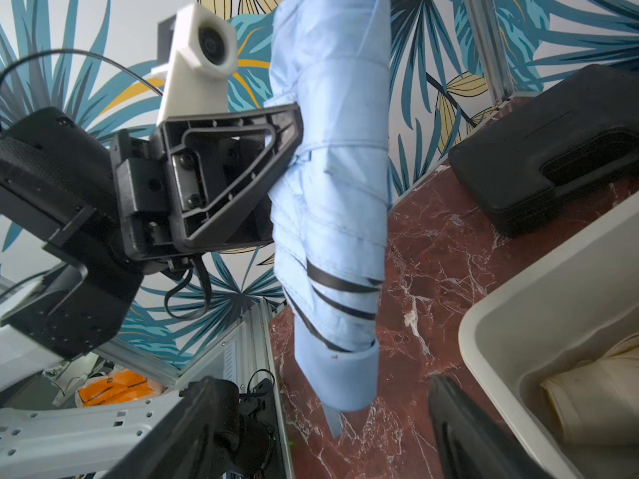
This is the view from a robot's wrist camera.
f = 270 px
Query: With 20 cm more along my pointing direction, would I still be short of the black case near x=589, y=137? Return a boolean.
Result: True
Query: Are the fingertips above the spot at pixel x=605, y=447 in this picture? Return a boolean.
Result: True
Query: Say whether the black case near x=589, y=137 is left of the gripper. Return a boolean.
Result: False
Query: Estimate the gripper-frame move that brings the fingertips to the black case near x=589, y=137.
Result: 33.1 cm to the right, 4.1 cm up and 29.3 cm forward
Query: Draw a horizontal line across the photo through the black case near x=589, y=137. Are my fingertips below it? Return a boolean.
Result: True
